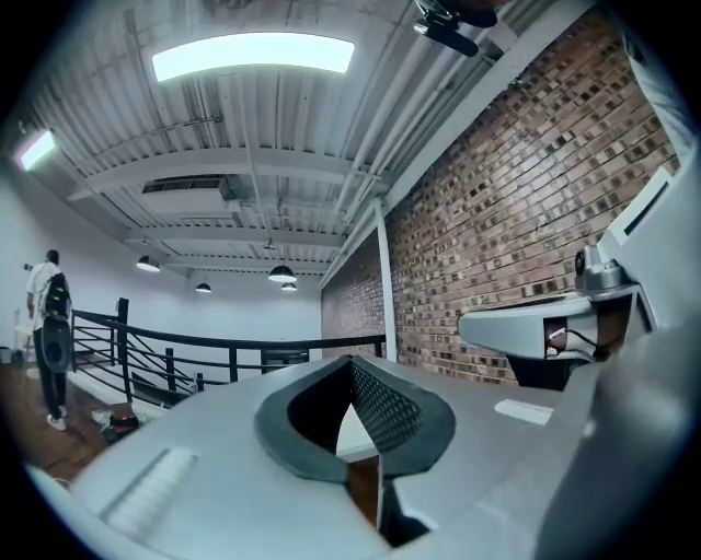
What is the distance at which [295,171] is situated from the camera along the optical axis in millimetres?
1582

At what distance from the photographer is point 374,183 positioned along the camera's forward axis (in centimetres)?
168.0

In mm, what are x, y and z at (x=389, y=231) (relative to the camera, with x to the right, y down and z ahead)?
(466, -545, 1913)

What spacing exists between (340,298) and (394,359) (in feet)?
8.576

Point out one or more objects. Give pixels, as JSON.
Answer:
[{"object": "person", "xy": [39, 289]}]

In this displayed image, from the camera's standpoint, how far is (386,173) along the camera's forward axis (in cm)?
193.0

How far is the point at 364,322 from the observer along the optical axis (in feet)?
8.205

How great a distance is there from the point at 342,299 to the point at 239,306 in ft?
13.340

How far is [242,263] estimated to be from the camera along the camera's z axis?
466.0 centimetres

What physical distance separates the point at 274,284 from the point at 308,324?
1.923 meters

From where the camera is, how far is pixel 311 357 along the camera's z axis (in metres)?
6.328

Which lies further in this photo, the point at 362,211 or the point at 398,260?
the point at 362,211

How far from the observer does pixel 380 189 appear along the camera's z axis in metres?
1.925

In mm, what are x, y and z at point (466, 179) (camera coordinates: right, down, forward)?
(801, -673, 912)

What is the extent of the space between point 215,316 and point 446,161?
7123 mm

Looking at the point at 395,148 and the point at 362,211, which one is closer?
the point at 395,148

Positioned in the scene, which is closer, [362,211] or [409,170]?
[409,170]

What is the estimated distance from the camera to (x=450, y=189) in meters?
1.053
